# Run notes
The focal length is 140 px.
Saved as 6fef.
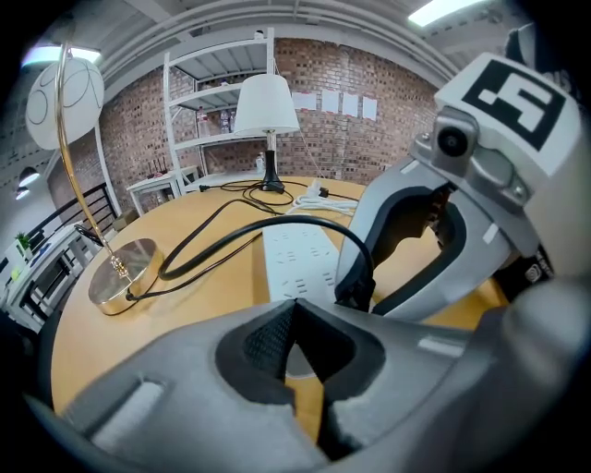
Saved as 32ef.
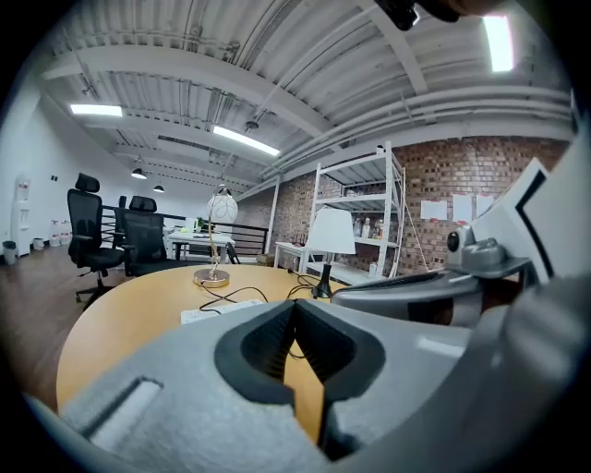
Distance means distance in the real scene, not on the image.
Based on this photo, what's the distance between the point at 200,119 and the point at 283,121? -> 1.754 m
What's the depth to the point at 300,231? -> 3.038 m
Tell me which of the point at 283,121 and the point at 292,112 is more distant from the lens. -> the point at 283,121
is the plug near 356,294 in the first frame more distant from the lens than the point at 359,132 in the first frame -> no
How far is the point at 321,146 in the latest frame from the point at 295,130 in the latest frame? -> 0.697 m
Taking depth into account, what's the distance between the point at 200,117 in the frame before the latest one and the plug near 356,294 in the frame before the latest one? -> 1.689 m
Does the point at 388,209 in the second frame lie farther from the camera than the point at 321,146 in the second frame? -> no
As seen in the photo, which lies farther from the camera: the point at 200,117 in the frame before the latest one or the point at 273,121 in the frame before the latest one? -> the point at 200,117 in the frame before the latest one
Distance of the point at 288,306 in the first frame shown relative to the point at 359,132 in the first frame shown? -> 2.257 m
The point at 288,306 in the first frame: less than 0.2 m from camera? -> yes
